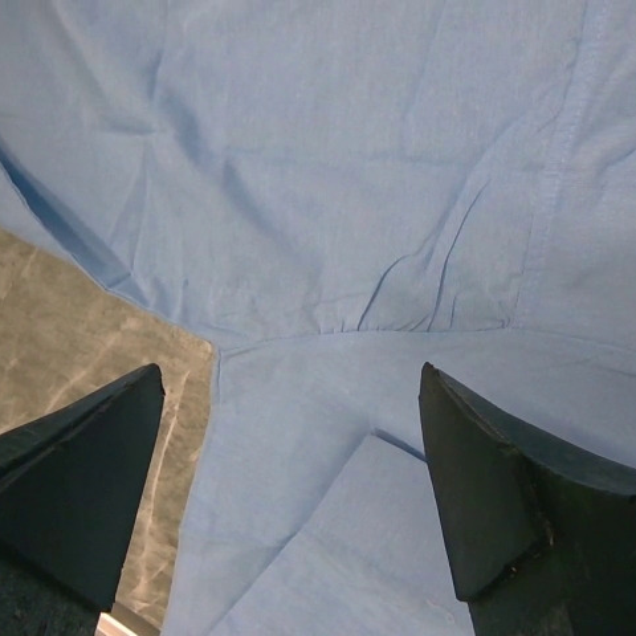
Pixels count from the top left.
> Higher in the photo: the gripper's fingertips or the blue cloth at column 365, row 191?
the blue cloth at column 365, row 191
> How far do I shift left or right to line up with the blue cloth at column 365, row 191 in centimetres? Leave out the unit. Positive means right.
3.2
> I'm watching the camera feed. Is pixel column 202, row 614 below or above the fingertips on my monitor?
below
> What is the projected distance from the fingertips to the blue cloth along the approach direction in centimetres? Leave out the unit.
12.1
